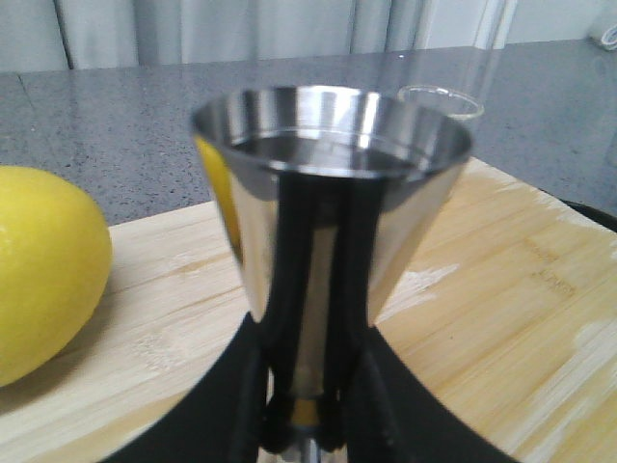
(1) For my depth test, please say which of the spot at pixel (62, 444) and the spot at pixel (534, 257) is the farther object.
Solution: spot at pixel (534, 257)
(2) is the spot at pixel (88, 26) behind the spot at pixel (525, 166) depth-wise
Solution: Yes
(3) What is the range offset of the spot at pixel (181, 285) behind the spot at pixel (132, 339)? (Unit: inches)
Solution: 1.2
(4) The spot at pixel (126, 95) is how far from the camera? (Unit: inches)
Solution: 17.6
(5) Measure the spot at pixel (525, 166) to the spot at pixel (126, 95), straight line. (Unit: inches)
Solution: 14.4
